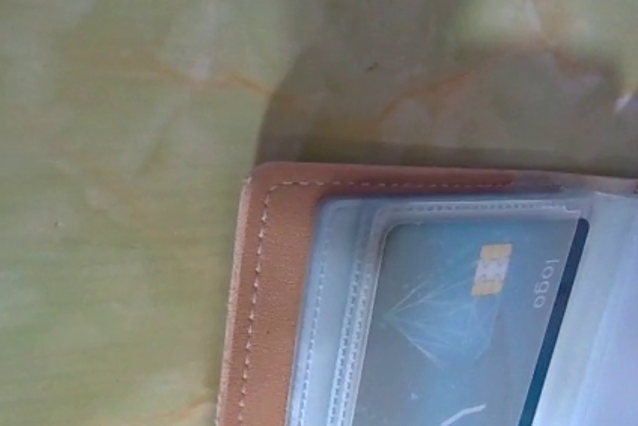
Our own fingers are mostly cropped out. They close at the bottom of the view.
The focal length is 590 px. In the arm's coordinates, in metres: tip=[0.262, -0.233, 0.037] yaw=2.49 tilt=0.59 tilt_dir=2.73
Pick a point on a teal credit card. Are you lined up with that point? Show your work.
Teal credit card: pixel (459, 359)
Where the gripper would land: (321, 373)
Gap right in the image ≈ 0.030 m
Gap up in the image ≈ -0.005 m (measured parallel to the ground, though from here the point appears above the landing spot)
Image right, in the arm's axes = (cos(yaw), sin(yaw)) = (cos(2.49), sin(2.49)) = (-0.795, 0.606)
Image up, in the arm's axes = (-sin(yaw), cos(yaw)) = (-0.606, -0.795)
Move = gap right · image right + gap up · image up = 0.030 · (-0.795, 0.606) + (-0.005) · (-0.606, -0.795) = (-0.021, 0.022) m
Target = tip + move = (0.262, -0.233) + (-0.021, 0.022) = (0.241, -0.211) m
Length of the move = √((-0.021)² + 0.022²) = 0.030 m
Lined up (within 0.02 m)? 0.030 ≥ 0.02, so no
